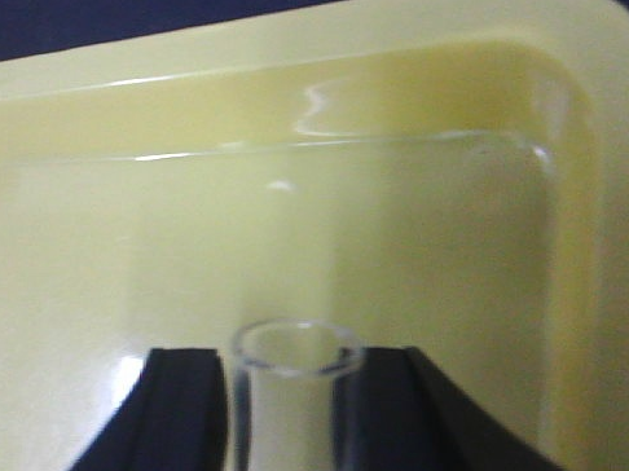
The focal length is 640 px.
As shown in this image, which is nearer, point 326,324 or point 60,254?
point 326,324

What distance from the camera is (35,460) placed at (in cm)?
20.5

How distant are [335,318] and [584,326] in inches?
2.49

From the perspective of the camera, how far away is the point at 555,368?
5.39 inches

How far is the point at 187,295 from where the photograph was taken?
18.8cm

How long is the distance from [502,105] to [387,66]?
26mm

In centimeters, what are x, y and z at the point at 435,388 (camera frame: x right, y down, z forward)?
(1.8, 2.2, 9.5)

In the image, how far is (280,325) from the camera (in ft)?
0.535

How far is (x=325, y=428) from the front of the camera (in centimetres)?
12.2

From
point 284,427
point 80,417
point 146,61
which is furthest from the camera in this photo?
point 80,417

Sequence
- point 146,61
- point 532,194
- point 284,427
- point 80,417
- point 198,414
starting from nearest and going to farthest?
point 198,414 < point 284,427 < point 532,194 < point 146,61 < point 80,417

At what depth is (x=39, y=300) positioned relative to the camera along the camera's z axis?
21.7cm

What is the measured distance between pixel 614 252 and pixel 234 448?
0.084m

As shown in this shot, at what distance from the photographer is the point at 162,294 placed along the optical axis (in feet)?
0.633

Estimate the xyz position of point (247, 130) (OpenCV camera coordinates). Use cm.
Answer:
(-1.9, -3.0, 17.9)

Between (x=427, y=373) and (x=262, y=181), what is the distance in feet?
0.314

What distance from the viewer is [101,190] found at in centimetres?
21.3

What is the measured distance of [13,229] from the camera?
0.230 m

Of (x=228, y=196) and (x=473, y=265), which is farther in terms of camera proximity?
(x=228, y=196)

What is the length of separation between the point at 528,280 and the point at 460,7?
6.1 centimetres

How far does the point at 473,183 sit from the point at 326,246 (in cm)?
4.1

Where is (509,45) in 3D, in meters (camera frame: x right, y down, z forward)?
(0.038, -0.037, 0.126)

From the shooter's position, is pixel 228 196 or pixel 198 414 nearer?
pixel 198 414
